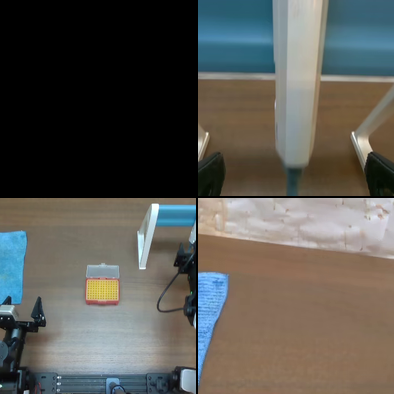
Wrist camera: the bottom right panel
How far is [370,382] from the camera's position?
0.325 meters

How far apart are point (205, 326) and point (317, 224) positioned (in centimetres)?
36.0

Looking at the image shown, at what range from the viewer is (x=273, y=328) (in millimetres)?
376

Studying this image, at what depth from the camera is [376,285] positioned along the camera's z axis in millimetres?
528

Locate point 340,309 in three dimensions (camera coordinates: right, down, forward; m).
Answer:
(0.071, 0.021, 0.439)

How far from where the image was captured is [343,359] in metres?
0.348

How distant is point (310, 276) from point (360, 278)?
4.19 inches

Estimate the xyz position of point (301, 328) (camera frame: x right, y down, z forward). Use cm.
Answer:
(0.8, 4.5, 38.5)

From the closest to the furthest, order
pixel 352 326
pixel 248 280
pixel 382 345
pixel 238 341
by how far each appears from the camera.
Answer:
pixel 238 341, pixel 382 345, pixel 352 326, pixel 248 280

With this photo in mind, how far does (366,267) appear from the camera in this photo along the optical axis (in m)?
0.588

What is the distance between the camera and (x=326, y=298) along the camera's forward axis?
0.458 metres

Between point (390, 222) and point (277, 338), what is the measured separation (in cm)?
41.3

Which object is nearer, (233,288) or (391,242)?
(233,288)

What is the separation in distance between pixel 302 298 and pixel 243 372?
17.4 cm

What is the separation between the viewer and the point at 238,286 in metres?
0.445

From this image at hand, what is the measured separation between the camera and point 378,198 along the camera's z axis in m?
0.580

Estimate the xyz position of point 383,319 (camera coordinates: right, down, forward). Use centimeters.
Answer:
(13.9, 3.7, 43.5)

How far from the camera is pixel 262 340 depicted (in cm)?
35.4

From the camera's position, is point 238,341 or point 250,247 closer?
point 238,341

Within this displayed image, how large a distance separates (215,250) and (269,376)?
319 mm

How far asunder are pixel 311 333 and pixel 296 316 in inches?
1.56

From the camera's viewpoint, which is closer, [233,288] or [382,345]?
[382,345]

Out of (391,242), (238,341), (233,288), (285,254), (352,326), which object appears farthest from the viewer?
(391,242)
